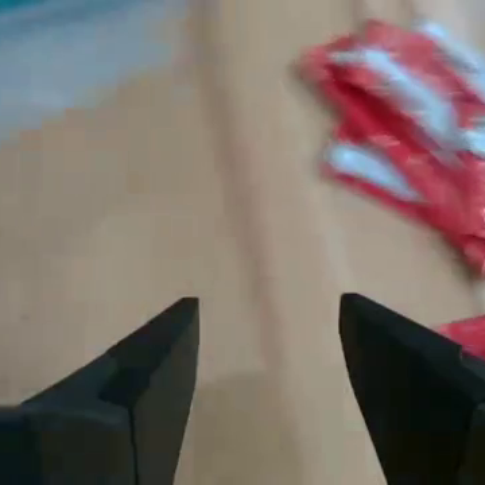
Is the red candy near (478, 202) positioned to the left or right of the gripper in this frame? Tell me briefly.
Going by the photo, right.
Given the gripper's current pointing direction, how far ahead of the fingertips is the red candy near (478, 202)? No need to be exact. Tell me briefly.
Around 0.14m to go.
